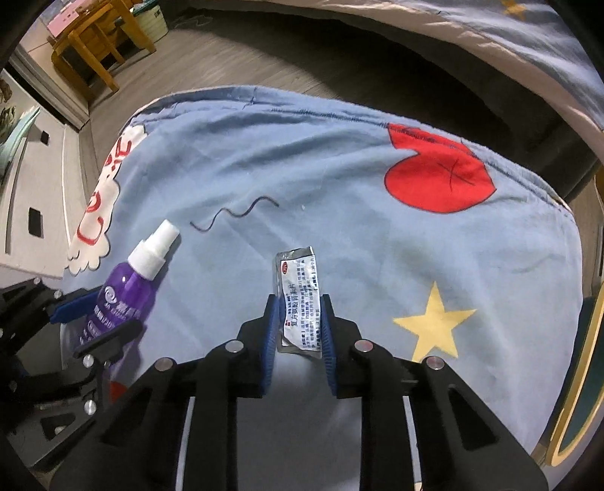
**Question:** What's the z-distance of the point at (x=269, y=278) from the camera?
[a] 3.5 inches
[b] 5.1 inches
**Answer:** b

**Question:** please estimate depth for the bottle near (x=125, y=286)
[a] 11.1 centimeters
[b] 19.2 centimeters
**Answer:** a

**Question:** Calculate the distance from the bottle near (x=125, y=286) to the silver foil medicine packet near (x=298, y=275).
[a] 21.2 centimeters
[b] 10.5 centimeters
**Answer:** b

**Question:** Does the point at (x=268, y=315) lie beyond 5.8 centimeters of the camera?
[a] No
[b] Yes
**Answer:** b

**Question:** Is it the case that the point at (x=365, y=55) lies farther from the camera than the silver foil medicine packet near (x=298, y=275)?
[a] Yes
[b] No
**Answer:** a

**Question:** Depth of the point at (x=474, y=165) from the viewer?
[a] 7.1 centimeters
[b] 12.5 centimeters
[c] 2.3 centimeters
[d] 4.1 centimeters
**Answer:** b

